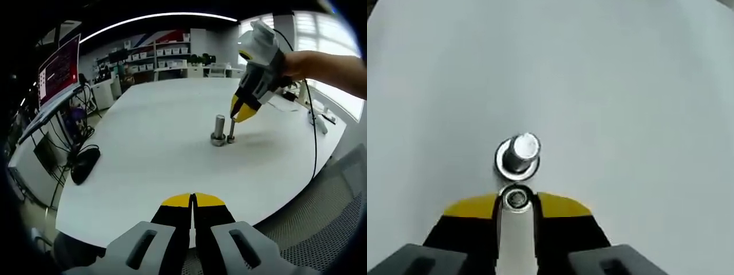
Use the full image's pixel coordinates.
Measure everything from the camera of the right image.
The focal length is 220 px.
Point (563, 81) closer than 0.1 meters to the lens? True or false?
false
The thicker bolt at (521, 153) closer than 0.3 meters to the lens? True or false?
true
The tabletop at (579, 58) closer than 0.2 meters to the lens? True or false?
false
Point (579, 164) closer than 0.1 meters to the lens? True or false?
false
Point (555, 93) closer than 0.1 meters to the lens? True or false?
false
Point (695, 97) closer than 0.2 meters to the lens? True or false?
false
